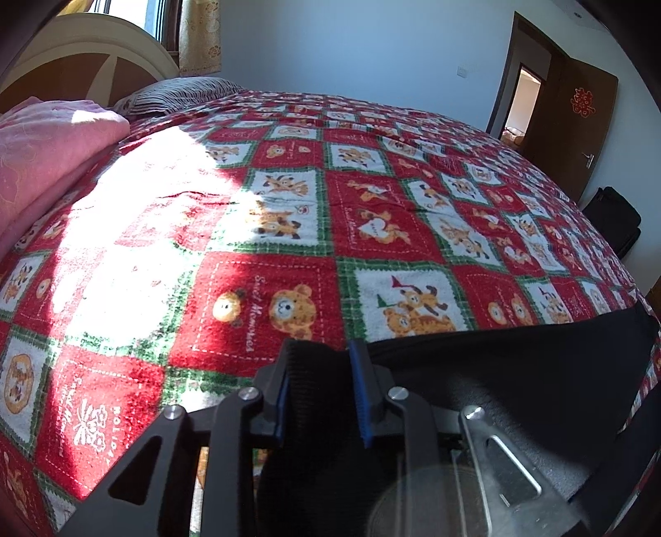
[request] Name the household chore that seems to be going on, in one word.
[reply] Folding
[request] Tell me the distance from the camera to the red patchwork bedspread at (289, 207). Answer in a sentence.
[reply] It's roughly 0.221 meters from the lens.
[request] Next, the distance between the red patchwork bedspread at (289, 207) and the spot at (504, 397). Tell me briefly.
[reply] About 0.225 meters apart.
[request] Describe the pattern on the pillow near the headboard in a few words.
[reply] Dark and light stripes
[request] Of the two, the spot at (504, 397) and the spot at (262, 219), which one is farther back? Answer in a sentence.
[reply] I think the spot at (262, 219).
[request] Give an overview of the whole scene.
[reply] A gripper holds black fabric over a bed in a sunlit bedroom. The bed has a red, white and green patchwork cover with cartoon animals, and pink bedding sits at the left near a curved headboard. Behind it are pale walls and an open brown door with a red decoration.
